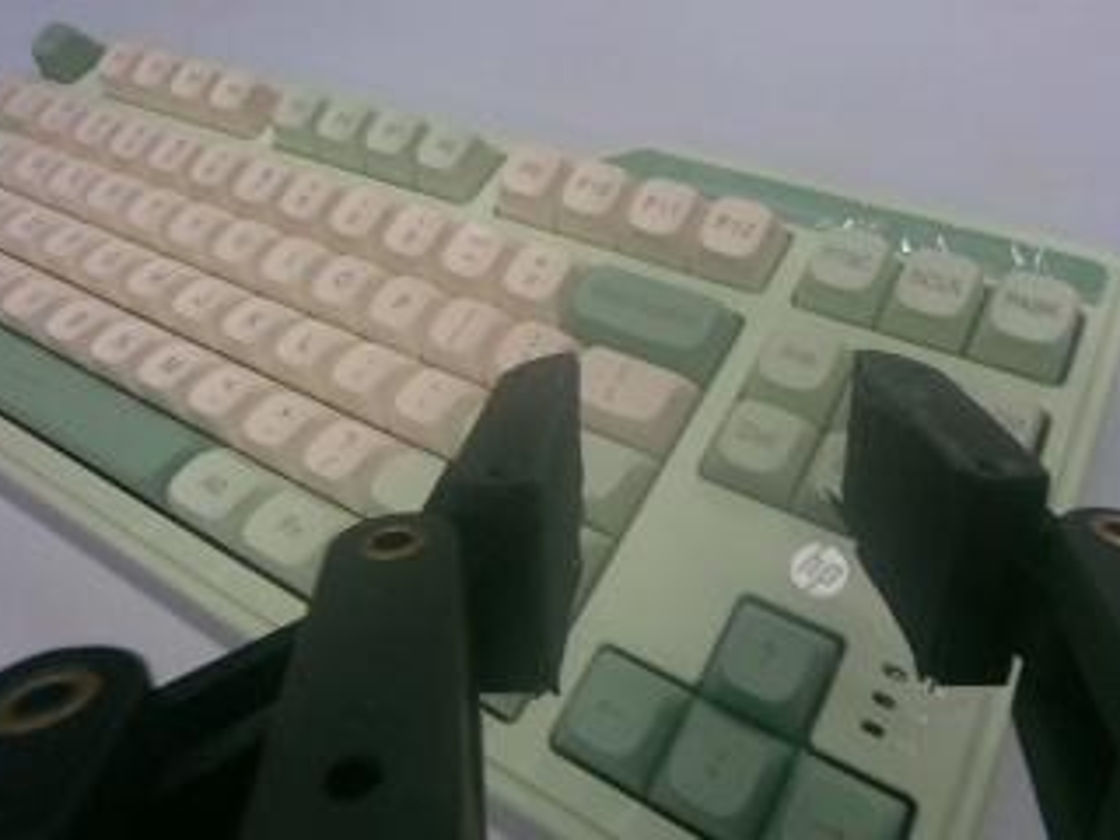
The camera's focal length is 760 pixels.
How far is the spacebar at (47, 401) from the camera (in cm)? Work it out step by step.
Physical size ≈ 1.7 cm
Endpoints: (32, 428), (69, 364)
Apparent size = √((69 - 32)² + (428 - 364)²) = 74 px
Depth = focal length · physical size / apparent size = 760 · 1.7 / 74 = 17.5 cm
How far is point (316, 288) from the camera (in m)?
0.185
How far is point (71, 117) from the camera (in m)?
0.238
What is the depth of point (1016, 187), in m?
0.219
